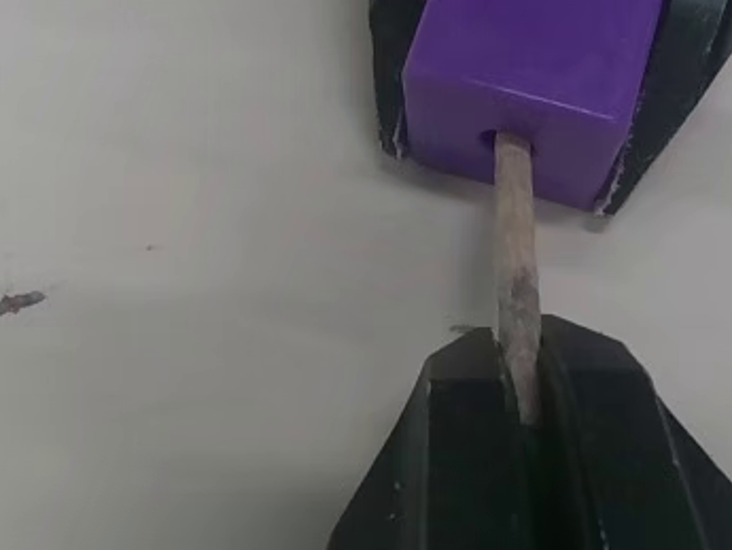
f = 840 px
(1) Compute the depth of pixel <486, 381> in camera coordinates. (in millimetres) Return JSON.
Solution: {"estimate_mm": 74}
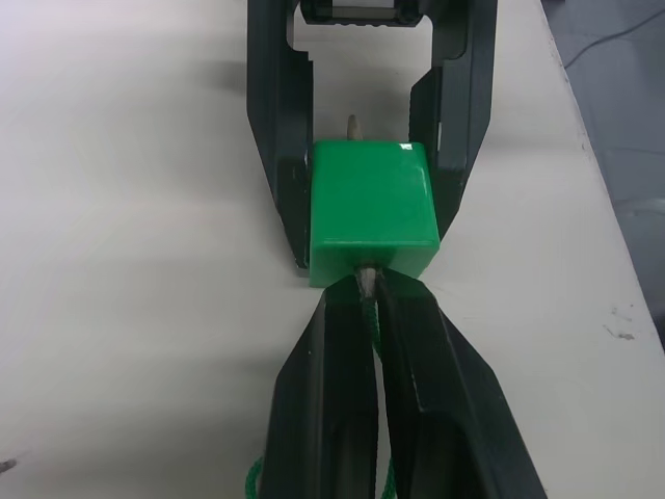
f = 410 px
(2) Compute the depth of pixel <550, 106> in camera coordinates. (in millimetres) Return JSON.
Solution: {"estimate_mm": 148}
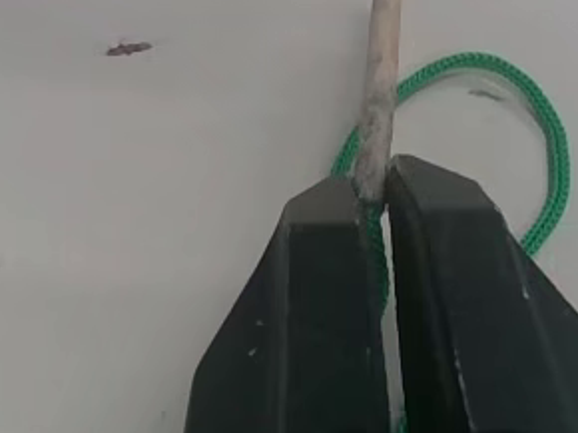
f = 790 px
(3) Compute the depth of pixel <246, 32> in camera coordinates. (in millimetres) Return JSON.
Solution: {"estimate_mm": 141}
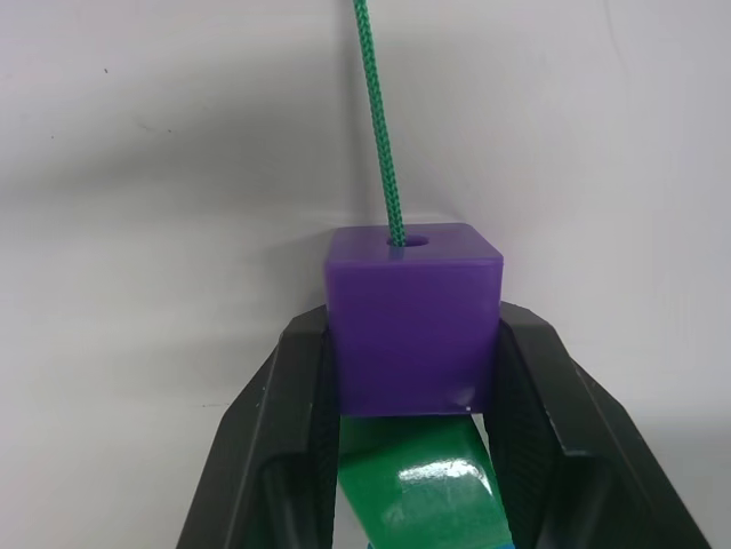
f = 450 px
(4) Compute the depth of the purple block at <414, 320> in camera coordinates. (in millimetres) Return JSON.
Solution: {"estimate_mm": 75}
